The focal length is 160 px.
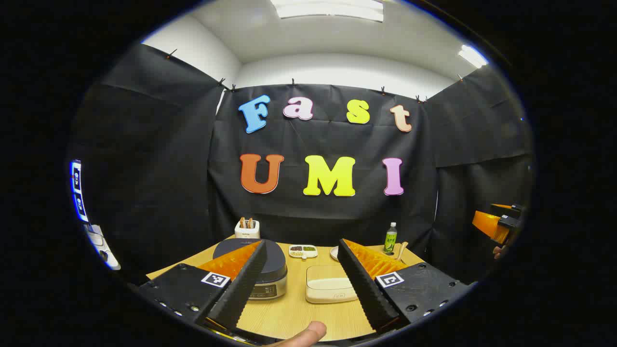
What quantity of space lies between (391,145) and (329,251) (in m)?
0.88

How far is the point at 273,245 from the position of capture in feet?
1.44

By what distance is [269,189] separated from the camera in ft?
3.07

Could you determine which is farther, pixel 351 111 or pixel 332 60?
pixel 332 60

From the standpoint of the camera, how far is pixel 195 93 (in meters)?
0.71

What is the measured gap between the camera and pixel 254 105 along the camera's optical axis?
100.7 centimetres

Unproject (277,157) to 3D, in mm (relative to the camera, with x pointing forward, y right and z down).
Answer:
(957, -189, -134)

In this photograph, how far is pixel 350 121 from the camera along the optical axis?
0.97m

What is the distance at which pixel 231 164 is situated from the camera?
3.106ft

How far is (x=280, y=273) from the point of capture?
30.7 cm

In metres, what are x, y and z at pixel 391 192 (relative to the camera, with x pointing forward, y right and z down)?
(0.907, 0.560, 0.125)

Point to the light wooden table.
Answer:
(289, 313)

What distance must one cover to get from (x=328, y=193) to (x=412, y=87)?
4.985 ft

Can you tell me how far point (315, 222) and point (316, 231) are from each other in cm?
6.8

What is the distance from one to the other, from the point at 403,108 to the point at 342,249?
1.32 m

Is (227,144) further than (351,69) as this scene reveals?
No

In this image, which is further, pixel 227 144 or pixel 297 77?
pixel 297 77

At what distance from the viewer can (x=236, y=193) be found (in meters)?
0.93
